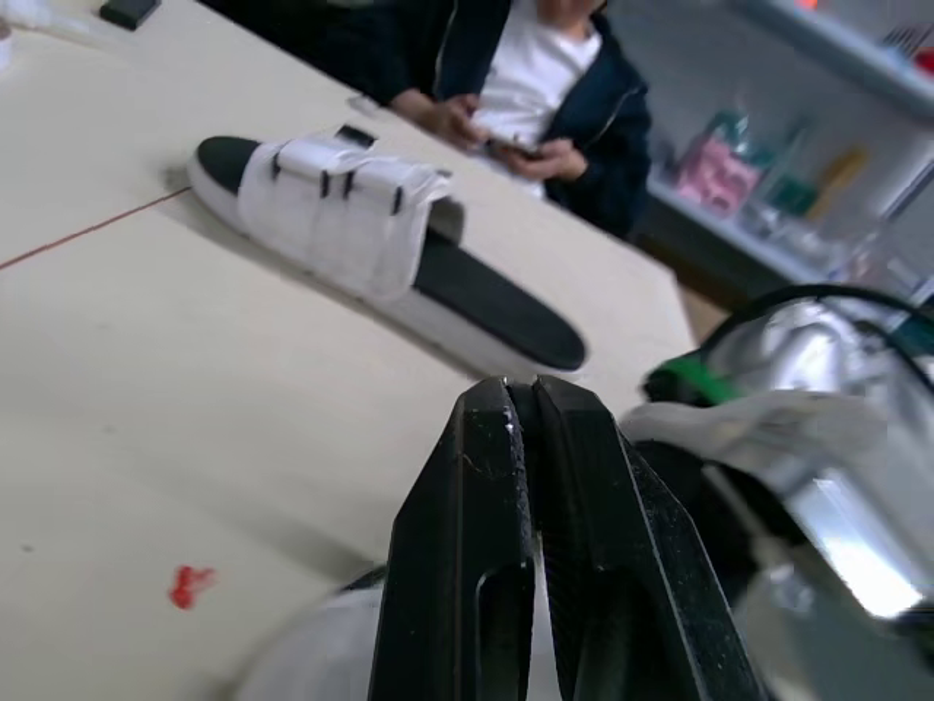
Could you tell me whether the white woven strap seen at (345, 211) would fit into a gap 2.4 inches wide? No
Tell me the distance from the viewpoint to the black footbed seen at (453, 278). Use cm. 35.3 centimeters
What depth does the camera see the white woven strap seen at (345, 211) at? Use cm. 31.0 centimeters
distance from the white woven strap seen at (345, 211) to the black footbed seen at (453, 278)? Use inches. 3.1 inches
